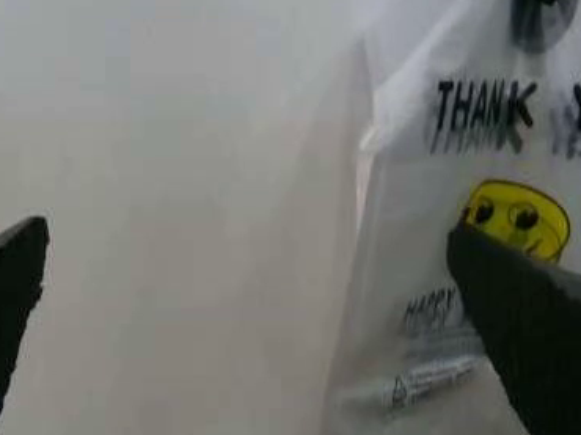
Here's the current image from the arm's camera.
Q: the spot at pixel [10, 431] further than 340 millimeters from cam
A: Yes.
Q: the spot at pixel [297, 126] further than 240 millimeters from cam
A: Yes.
Q: the spot at pixel [281, 110] further than 200 millimeters from cam
A: Yes.
Q: the spot at pixel [170, 222] further than 200 millimeters from cam
A: Yes.
Q: the spot at pixel [165, 118] further than 300 millimeters from cam
A: Yes.
Q: the spot at pixel [30, 113] further than 200 millimeters from cam
A: Yes.
